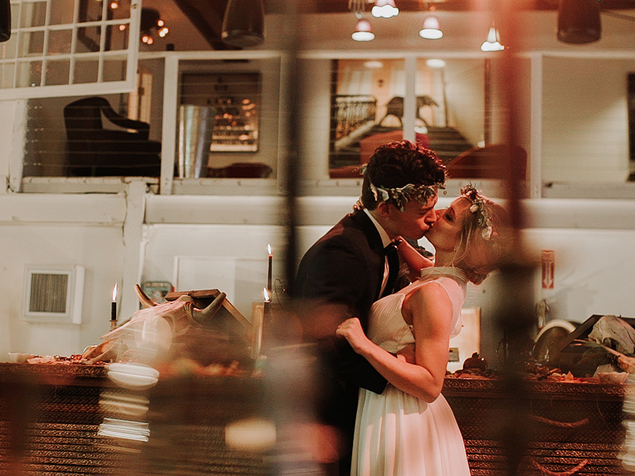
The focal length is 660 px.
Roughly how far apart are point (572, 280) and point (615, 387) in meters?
4.10

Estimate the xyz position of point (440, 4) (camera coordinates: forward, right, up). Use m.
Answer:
(8.10, 1.51, 2.88)

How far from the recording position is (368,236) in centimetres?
166

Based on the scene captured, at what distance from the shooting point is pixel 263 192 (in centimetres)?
602

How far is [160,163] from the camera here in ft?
22.7

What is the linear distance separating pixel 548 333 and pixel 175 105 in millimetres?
4301

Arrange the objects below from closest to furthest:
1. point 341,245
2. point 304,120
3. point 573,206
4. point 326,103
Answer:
point 304,120 < point 341,245 < point 573,206 < point 326,103

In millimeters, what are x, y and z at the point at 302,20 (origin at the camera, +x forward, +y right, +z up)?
(982, -22, 326)

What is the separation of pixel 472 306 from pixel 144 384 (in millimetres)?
4237

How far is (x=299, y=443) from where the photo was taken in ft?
3.02

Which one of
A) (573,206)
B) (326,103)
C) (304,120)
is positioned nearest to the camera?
(304,120)

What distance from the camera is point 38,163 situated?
649 cm

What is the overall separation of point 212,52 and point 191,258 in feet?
6.61

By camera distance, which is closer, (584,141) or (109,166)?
(109,166)

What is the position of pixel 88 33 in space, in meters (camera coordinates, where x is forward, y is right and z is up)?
(7.30, -2.55, 2.29)

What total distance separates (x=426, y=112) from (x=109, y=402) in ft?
23.7

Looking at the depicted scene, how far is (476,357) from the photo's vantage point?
8.96 ft

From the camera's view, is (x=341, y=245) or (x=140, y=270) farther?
(x=140, y=270)

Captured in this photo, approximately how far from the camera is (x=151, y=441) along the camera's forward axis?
2112 millimetres

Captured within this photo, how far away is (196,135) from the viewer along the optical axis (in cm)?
670

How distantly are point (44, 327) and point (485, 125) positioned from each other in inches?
192

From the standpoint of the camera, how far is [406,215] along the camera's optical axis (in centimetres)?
168

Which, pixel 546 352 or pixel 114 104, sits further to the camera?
pixel 114 104
